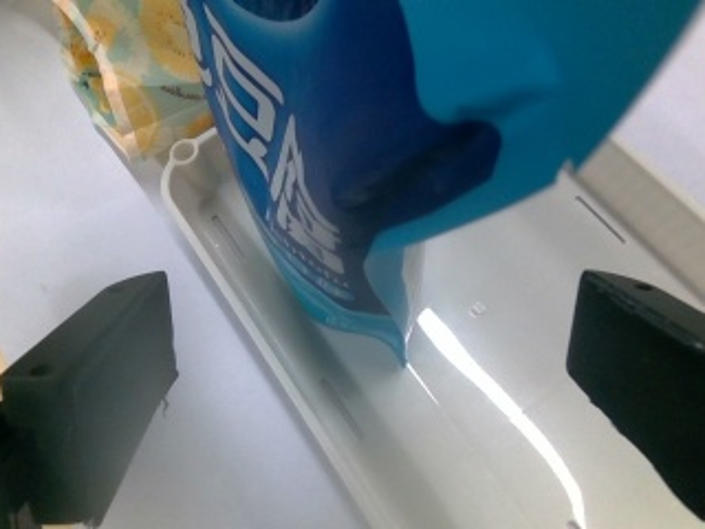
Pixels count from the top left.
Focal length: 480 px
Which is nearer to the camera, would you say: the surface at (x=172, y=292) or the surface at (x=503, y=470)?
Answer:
The surface at (x=503, y=470)
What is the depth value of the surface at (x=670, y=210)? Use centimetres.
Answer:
24.1 cm
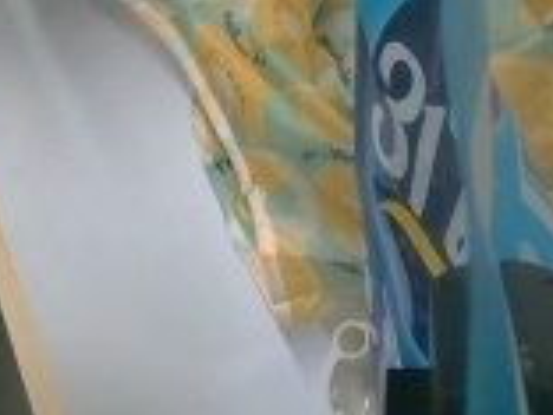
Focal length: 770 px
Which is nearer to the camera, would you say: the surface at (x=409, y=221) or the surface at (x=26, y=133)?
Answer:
The surface at (x=409, y=221)
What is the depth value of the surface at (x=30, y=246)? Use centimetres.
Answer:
43.7 cm
